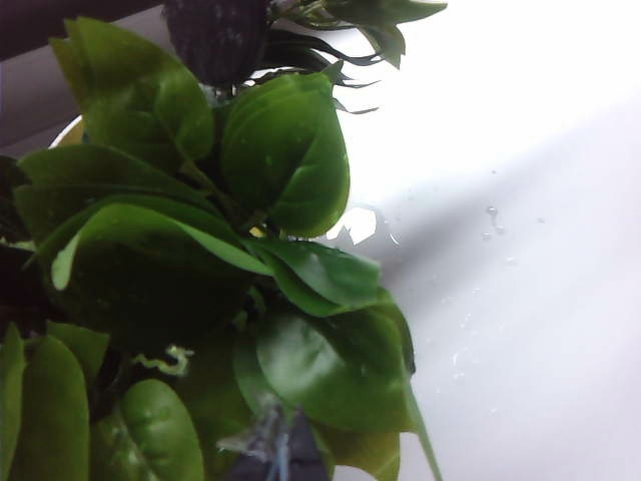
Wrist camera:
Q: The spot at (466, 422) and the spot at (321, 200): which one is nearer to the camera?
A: The spot at (321, 200).
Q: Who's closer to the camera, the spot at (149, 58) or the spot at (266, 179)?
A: The spot at (149, 58).
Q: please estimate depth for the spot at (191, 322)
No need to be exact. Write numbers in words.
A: One hundred thirty-nine millimetres.
